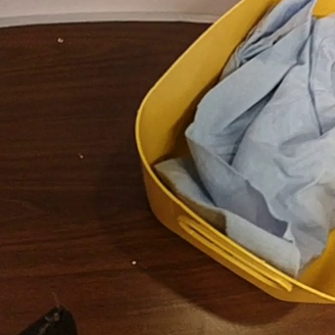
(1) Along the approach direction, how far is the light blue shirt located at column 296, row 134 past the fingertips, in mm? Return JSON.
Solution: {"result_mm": 225}
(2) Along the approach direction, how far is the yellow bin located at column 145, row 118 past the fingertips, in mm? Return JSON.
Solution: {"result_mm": 143}
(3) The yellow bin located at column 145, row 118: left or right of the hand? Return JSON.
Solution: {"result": "left"}
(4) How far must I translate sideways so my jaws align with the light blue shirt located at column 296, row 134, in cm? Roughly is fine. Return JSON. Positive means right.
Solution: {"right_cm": 7}
